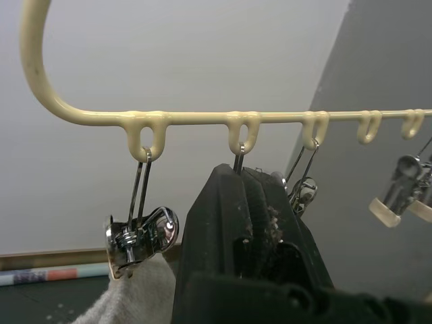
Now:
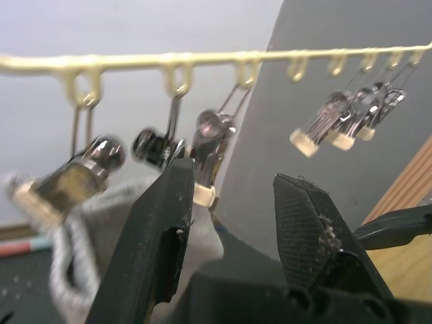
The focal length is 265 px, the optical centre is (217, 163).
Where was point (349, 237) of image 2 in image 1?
on the gripper
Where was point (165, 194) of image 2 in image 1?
on the gripper
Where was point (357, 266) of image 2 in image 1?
on the gripper
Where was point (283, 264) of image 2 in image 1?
on the gripper
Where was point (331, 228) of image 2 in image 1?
on the gripper
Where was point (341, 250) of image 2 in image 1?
on the gripper
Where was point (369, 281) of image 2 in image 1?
on the gripper
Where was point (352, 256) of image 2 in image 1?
on the gripper
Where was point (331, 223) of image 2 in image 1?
on the gripper
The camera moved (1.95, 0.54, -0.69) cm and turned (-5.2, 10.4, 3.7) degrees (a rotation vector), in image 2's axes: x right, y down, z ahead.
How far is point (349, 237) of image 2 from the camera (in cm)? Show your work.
Match in image 1: it moves with the camera, so can't triangulate
Depth ≈ 7.3 cm
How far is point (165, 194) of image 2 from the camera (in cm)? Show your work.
Match in image 1: it moves with the camera, so can't triangulate
Depth ≈ 7.7 cm
